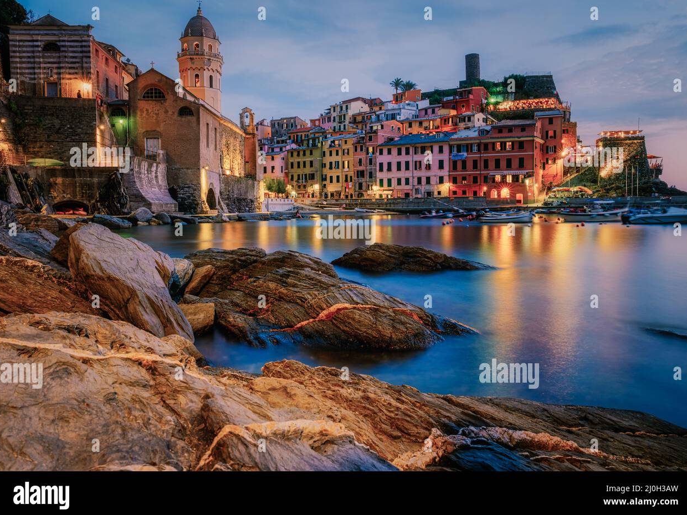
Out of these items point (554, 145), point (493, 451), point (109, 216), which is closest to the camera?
point (493, 451)

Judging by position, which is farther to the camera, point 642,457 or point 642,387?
point 642,387

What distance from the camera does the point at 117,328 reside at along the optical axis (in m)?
4.30

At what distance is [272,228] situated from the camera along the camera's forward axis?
35892mm

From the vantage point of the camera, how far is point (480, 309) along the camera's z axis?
32.3 ft

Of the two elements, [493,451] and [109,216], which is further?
[109,216]

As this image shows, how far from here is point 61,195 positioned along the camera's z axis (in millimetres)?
31962

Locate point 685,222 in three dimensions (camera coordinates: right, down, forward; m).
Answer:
(28.35, -2.92, 39.80)

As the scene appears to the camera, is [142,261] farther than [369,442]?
Yes

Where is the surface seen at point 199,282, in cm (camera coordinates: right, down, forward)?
(-262, 45, 879)

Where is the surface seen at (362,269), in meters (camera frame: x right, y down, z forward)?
(0.54, 0.36, 13.93)

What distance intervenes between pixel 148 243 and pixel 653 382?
2021 centimetres

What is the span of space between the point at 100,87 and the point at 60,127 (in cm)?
735

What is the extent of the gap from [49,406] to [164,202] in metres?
38.7

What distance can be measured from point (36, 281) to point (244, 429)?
14.3 feet

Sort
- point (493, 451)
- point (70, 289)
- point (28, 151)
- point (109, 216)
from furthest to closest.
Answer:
point (28, 151)
point (109, 216)
point (70, 289)
point (493, 451)

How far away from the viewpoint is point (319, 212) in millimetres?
57995

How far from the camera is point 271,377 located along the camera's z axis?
4132 millimetres

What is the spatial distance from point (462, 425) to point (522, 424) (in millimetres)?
564

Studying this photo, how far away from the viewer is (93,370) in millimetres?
3166

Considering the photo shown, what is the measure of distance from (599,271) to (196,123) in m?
35.2

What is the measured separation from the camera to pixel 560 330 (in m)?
8.34

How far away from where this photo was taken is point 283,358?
6258 millimetres
